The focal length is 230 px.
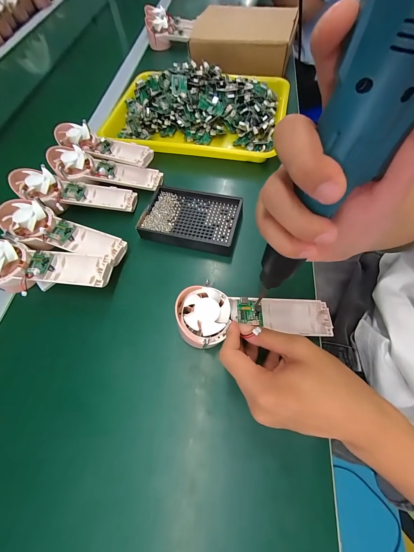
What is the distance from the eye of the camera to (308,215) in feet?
0.437

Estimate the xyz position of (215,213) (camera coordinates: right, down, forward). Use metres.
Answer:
(0.013, -0.094, 0.336)

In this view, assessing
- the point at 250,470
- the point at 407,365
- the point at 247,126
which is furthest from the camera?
the point at 247,126

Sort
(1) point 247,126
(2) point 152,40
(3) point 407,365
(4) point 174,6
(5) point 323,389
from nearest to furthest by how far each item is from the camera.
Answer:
1. (5) point 323,389
2. (3) point 407,365
3. (1) point 247,126
4. (2) point 152,40
5. (4) point 174,6

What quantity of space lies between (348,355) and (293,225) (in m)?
0.273

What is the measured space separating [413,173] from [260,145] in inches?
12.82

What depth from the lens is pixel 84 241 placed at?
0.317 m

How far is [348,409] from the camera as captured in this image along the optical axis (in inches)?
6.63

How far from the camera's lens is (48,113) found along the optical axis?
64.3 centimetres

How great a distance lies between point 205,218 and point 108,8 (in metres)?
1.249

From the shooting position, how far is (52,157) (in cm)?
34.7

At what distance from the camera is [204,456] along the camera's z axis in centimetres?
22.1

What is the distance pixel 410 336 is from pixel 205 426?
0.896 feet

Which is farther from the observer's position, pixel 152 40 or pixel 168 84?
pixel 152 40

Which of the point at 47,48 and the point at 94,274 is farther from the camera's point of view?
the point at 47,48

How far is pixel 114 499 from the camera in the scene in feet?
0.655

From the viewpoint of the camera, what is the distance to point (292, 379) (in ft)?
0.580

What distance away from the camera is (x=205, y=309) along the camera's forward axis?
232 mm

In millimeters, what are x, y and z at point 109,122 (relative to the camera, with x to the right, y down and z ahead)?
(-200, -315, 461)

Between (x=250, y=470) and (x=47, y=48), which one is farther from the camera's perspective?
(x=47, y=48)

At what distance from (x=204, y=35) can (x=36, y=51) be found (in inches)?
27.48

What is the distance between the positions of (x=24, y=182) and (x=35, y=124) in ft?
1.565

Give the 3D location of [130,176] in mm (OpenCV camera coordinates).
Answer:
(-129, -167, 377)
